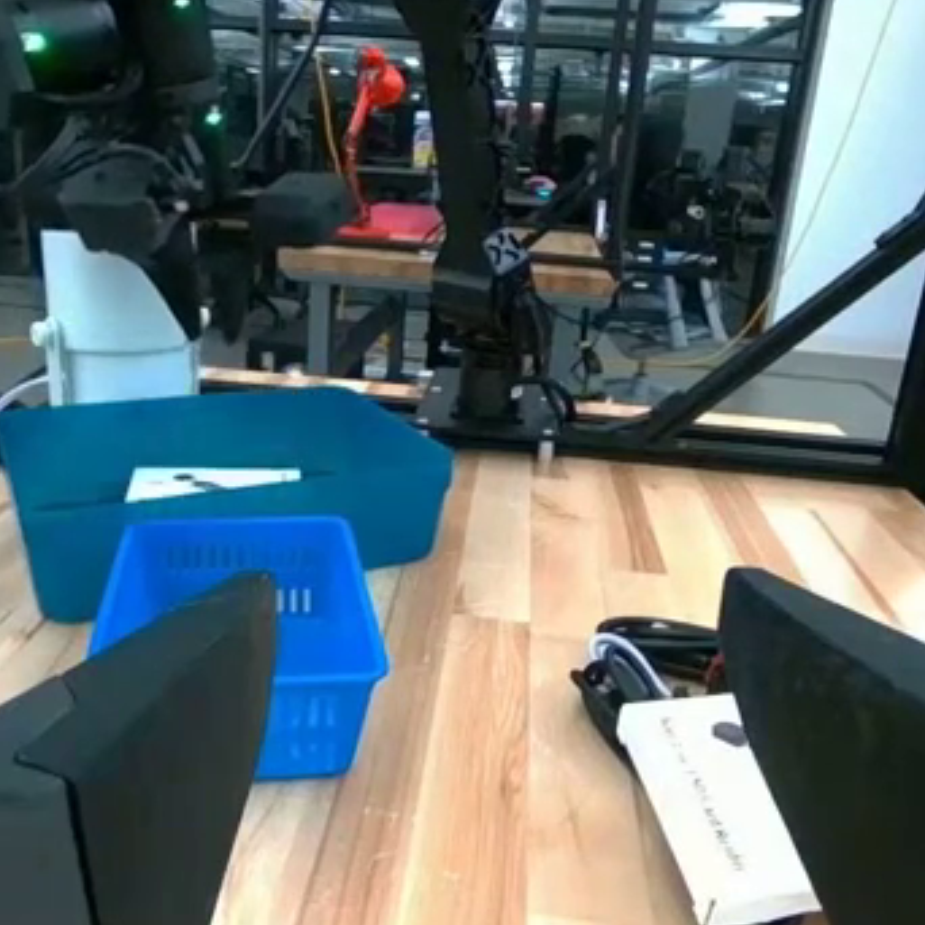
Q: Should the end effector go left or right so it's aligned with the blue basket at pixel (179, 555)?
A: I'd say left.
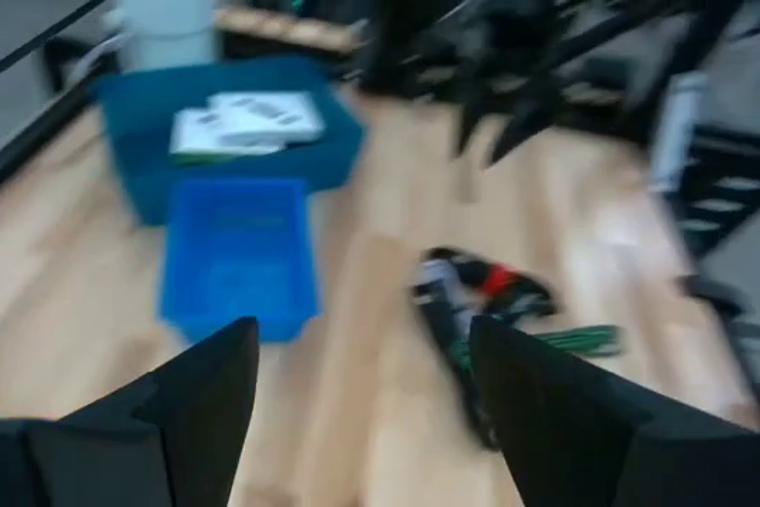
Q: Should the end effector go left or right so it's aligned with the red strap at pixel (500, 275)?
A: I'd say right.
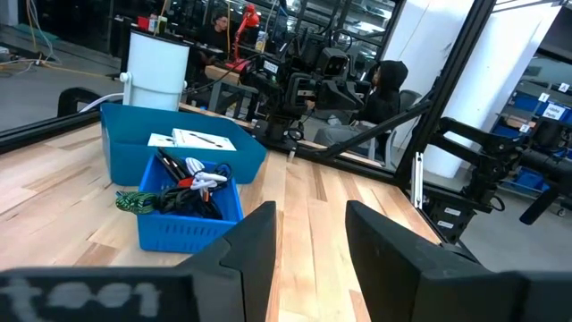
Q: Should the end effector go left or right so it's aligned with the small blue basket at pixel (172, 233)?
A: I'd say left.
